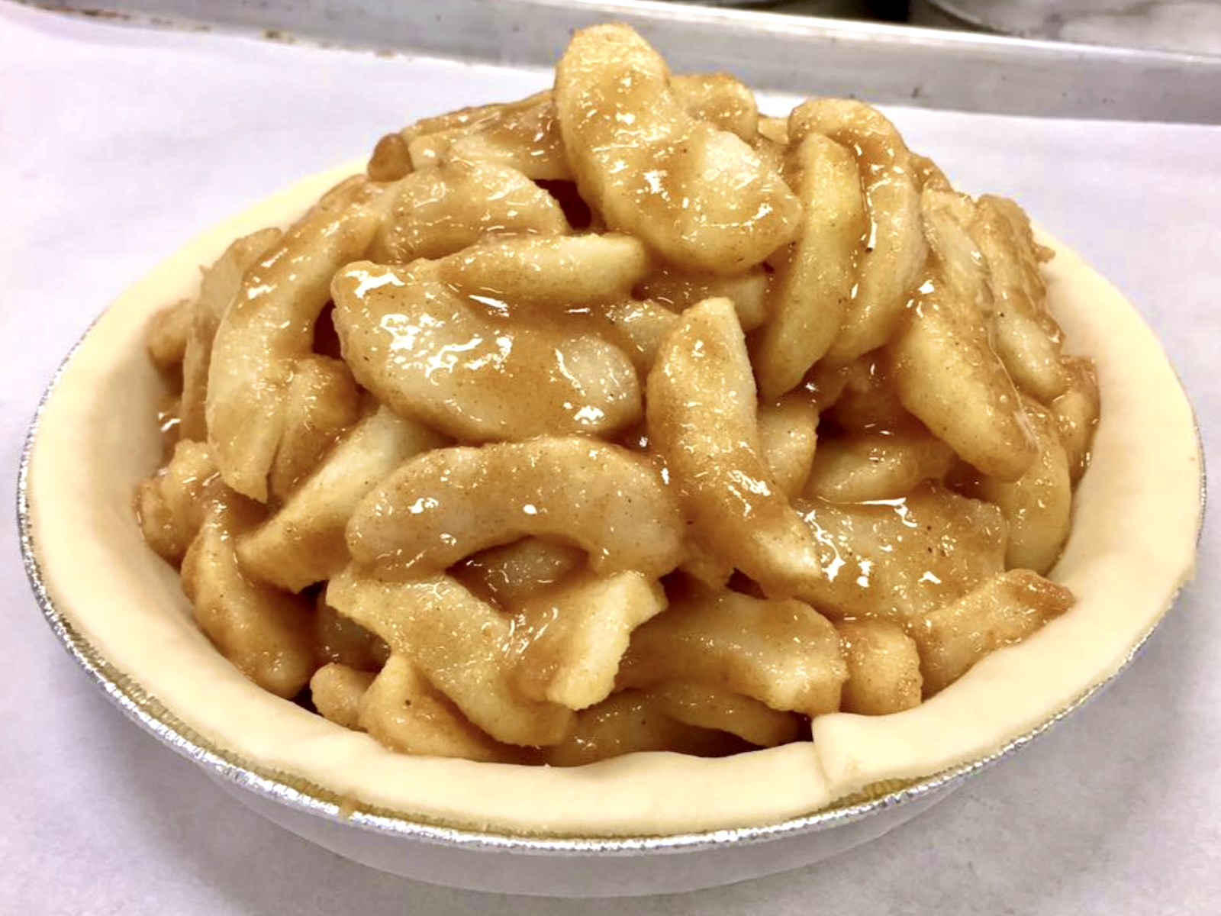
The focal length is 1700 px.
nearer the camera? the spot at pixel x=951, y=484 or the aluminum pie pan at x=479, y=840
Answer:
aluminum pie pan at x=479, y=840
depth from camera for the spot at pixel x=926, y=293
[centimeters] Round it. Just the number.
Answer:
36
Check: the spot at pixel x=379, y=334 nearer than 10 cm to camera? True or false?
Answer:
false
Estimate how far the spot at pixel x=951, y=484 lies from the aluminum pie pan at x=479, y=840 in the physical scene. [centimeters] Round it. Just the number.
Answer:
14
What's the camera's distance to the spot at pixel x=617, y=330 in centimeters? Round it. Just the number.
Answer:
35
